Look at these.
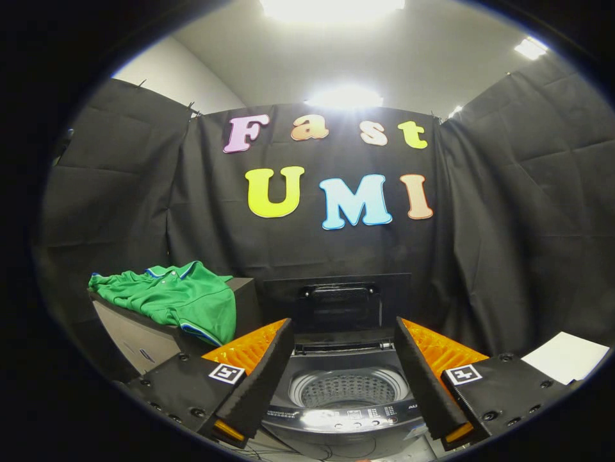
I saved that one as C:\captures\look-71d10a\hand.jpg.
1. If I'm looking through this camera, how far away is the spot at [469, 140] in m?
Roughly 0.836 m.
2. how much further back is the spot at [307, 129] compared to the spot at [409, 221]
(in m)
Roughly 0.159 m.
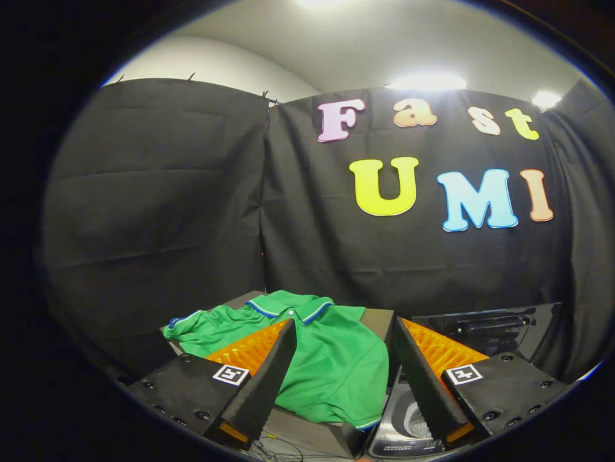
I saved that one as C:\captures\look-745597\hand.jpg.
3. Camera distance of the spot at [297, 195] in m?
Roughly 1.054 m.
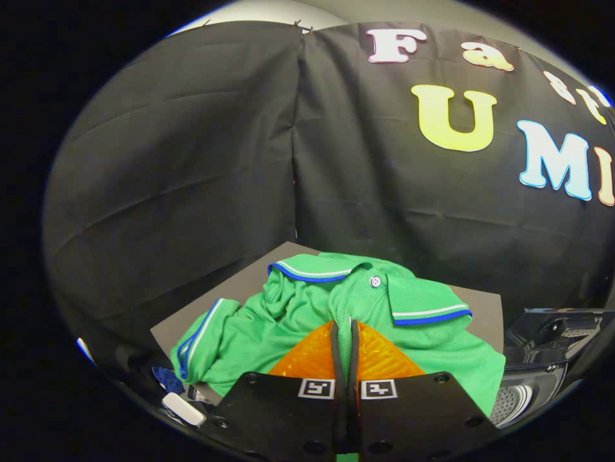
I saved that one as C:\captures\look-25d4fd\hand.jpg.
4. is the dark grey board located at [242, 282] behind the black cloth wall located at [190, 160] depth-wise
No.
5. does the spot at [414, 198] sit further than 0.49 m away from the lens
Yes.
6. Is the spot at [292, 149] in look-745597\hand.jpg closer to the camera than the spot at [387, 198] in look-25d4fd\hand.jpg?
No.
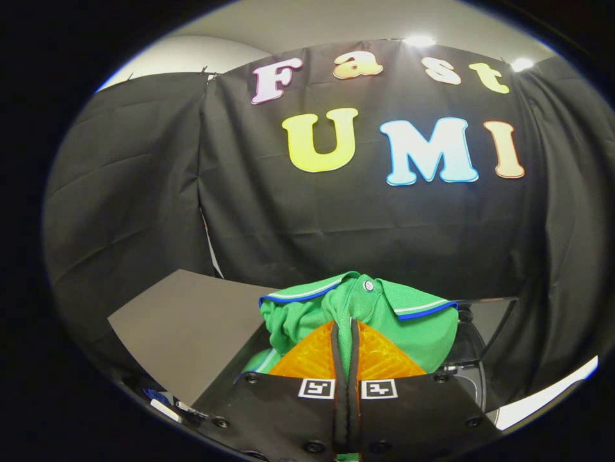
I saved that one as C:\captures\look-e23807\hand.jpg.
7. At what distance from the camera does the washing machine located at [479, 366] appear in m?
Roughly 0.230 m.
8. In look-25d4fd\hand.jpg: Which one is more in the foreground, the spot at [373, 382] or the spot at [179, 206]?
The spot at [373, 382].
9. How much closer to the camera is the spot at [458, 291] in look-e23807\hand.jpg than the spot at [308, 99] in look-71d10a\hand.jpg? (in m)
1.723 m.
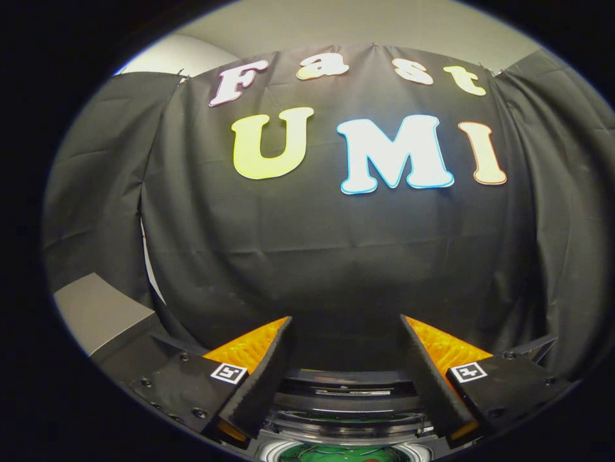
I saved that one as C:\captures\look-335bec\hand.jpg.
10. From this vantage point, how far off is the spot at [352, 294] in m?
Roughly 0.645 m.
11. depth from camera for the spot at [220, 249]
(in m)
Roughly 0.762 m.
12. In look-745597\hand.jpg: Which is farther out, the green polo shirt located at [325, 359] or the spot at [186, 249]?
The spot at [186, 249].
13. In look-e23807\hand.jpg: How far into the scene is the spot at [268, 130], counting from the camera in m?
Roughly 0.866 m.
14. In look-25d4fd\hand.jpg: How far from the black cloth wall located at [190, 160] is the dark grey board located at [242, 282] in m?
Roughly 0.528 m.
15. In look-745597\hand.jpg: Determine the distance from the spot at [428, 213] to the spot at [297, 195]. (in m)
Roughly 0.638 m.
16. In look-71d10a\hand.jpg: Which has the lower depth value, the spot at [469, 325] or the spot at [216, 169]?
The spot at [469, 325].
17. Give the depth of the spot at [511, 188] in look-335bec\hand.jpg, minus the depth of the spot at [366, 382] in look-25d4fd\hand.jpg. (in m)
0.418 m.
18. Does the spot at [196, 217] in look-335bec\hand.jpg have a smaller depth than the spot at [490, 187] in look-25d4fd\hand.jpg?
No.
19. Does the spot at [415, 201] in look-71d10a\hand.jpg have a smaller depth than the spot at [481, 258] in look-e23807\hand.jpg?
No.
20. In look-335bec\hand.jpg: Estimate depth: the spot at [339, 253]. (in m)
Roughly 0.651 m.
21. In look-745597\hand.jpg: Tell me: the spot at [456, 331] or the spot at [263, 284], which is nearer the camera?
The spot at [456, 331].
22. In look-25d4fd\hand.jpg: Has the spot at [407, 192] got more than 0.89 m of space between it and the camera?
No.
